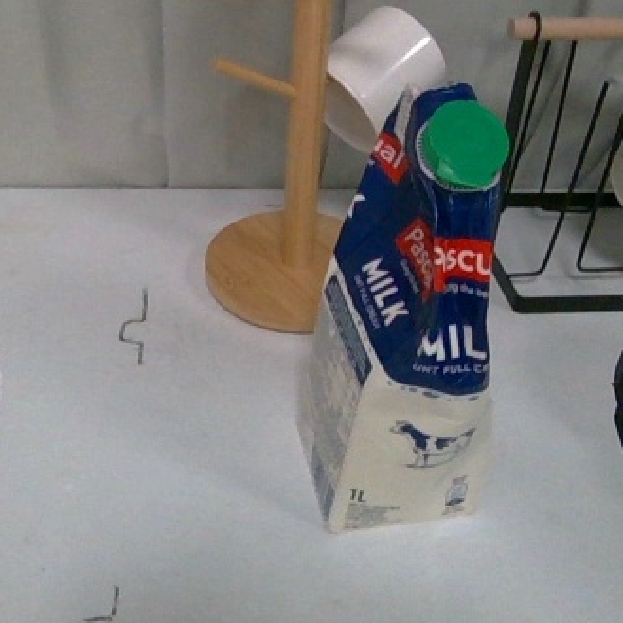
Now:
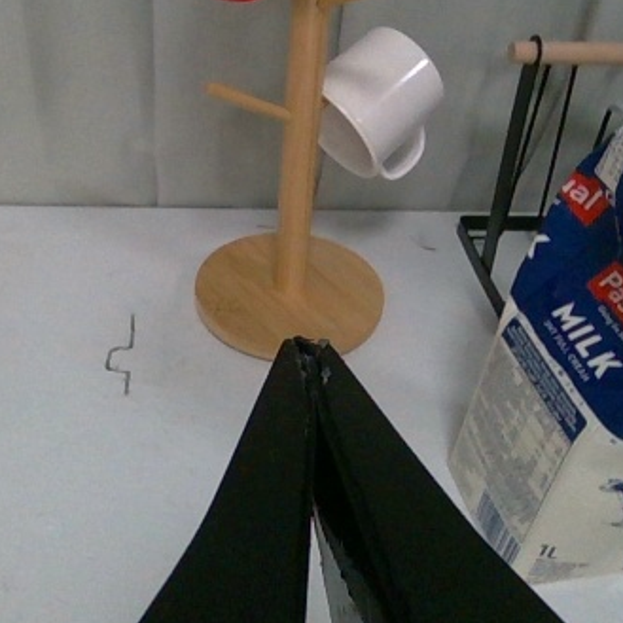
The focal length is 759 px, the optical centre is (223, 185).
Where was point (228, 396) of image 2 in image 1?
[238, 365]
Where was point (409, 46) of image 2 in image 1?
[412, 24]
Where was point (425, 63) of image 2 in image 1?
[427, 40]
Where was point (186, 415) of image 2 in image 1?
[198, 383]
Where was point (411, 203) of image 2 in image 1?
hidden
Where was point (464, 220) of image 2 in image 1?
hidden
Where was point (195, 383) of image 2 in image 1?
[207, 353]
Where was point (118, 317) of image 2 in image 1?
[131, 292]
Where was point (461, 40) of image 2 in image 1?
[462, 19]
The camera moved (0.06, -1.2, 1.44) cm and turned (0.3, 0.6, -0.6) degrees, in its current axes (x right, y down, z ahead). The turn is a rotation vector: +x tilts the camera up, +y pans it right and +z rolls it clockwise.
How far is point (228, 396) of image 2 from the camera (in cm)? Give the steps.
In image 1: (238, 365)
Lens distortion: small
Without the rotation = (238, 365) rotated by (-0.3, -0.6, 0.6) degrees = (228, 369)
Disparity in y = 369 − 396 = -27 px
Pixels from centre = 369 − 185 = 184 px
Depth = (focal length × move down − pixels from centre × move ahead) / disparity = (759 × (-1.2) − 184 × 1.44) / (-27) = (-910.8 − 264.96) / (-27) = -1175.76 / (-27) = 43.5 cm
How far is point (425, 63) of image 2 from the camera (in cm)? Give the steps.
In image 1: (427, 40)
Lens distortion: small
Without the rotation = (427, 40) rotated by (-0.3, -0.6, 0.6) degrees = (420, 47)
Disparity in y = 47 − 63 = -16 px
Pixels from centre = 47 − 185 = -138 px
Depth = (focal length × move down − pixels from centre × move ahead) / disparity = (759 × (-1.2) − (-138) × 1.44) / (-16) = (-910.8 − (-198.72)) / (-16) = -712.08 / (-16) = 44.5 cm
